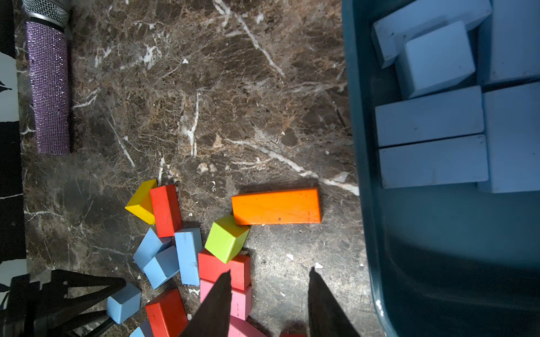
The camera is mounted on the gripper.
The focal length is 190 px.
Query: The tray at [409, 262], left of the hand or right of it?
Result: right
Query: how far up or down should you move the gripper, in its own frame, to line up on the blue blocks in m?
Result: 0.057 up
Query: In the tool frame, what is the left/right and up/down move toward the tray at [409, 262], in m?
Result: 0.114 right, 0.041 down
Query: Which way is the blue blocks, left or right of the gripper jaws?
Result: right
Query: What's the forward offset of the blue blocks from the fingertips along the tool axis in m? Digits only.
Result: 0.070
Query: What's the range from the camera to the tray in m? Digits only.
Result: 0.153
